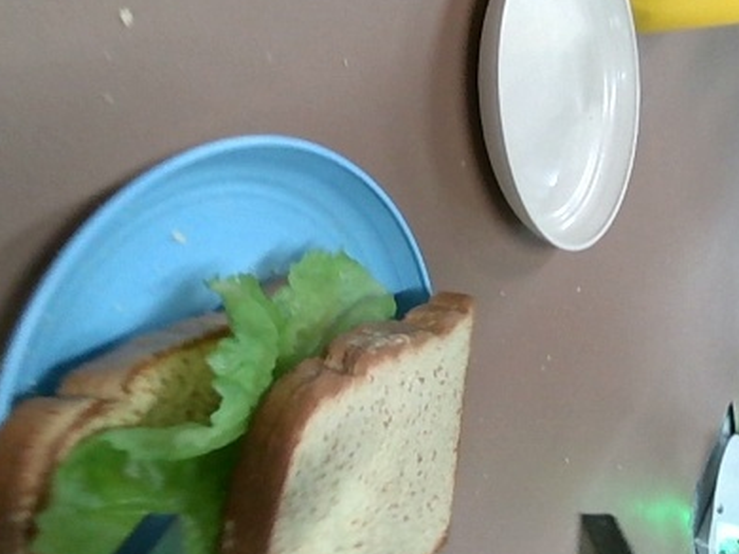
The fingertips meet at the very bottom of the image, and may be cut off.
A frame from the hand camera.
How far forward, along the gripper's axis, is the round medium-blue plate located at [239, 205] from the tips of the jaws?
4.4 inches
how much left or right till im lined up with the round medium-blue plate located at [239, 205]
left by 2.3 inches
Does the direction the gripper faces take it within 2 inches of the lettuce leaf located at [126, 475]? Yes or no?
no
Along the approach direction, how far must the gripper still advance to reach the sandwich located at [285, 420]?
2.0 inches
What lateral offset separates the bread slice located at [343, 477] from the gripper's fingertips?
left by 0.6 inches
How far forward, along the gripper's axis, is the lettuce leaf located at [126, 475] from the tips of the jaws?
1.2 inches
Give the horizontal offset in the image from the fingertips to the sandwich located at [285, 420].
left by 1.2 inches
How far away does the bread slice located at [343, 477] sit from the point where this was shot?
9.1 inches
